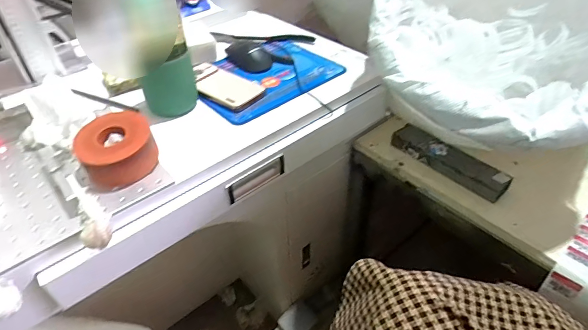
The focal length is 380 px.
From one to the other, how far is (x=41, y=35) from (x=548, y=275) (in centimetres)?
89.0

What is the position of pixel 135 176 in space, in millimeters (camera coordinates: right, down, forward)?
(-215, 15, 506)

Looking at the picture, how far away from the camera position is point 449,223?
0.66m

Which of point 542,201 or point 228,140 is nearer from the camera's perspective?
point 228,140

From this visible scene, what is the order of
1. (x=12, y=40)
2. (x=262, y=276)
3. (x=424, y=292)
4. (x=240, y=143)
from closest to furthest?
(x=424, y=292), (x=240, y=143), (x=12, y=40), (x=262, y=276)

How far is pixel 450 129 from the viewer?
0.49 meters

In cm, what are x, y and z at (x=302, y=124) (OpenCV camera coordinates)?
(1.2, -6.5, 61.4)

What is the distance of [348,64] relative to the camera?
28.54 inches

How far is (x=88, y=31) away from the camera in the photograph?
1.04 metres

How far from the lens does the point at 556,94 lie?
0.48m

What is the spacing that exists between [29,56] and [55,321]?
47.9cm

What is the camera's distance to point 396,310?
1.444 feet

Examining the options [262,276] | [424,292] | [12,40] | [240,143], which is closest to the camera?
[424,292]

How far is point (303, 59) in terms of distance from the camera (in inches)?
28.62

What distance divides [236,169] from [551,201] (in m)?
0.52

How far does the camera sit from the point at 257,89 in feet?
2.12

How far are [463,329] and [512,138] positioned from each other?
22.3cm

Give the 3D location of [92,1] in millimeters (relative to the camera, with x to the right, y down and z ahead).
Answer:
(-554, -451, 1024)

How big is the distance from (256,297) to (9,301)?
772 mm

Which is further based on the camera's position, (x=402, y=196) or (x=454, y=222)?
(x=402, y=196)

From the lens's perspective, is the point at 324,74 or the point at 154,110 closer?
the point at 154,110

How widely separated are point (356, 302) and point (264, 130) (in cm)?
28.0

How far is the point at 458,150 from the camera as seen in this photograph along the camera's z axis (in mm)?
658
